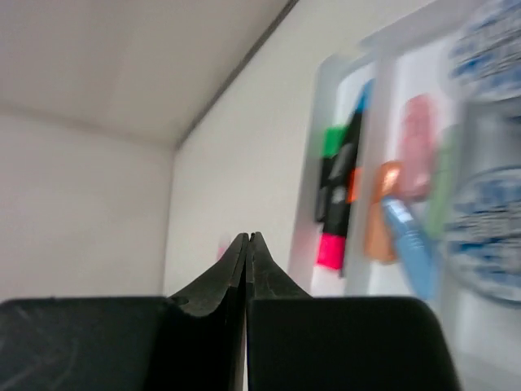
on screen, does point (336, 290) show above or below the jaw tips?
below

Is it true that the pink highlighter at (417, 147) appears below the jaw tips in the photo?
no

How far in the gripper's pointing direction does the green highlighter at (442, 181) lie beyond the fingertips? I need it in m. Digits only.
0.078

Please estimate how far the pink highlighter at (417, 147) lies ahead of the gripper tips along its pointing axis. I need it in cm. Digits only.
11.5

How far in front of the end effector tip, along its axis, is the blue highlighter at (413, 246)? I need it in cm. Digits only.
4.3

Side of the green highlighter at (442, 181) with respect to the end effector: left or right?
right

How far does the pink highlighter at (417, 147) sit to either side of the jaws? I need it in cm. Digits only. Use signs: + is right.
13.1

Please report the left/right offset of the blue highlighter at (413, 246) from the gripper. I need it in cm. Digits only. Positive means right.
11.8

